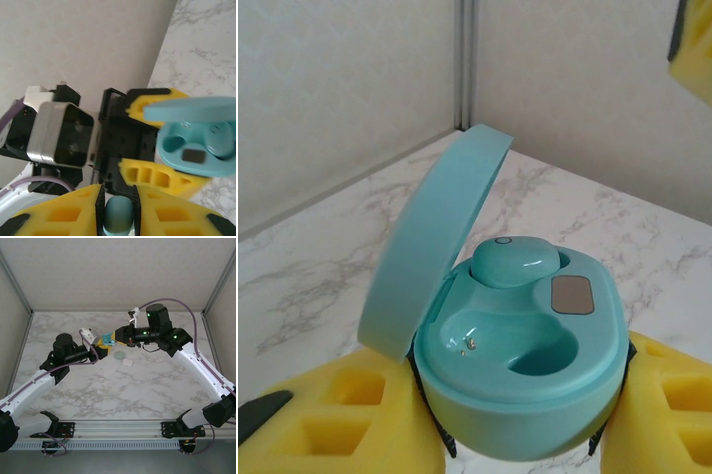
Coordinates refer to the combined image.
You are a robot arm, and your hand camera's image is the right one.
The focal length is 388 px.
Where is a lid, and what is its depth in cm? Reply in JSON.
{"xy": [438, 257], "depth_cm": 5.8}
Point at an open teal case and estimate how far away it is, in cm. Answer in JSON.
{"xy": [521, 390], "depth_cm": 5.6}
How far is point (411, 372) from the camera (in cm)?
6.7
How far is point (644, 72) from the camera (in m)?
0.658
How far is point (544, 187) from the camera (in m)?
0.695
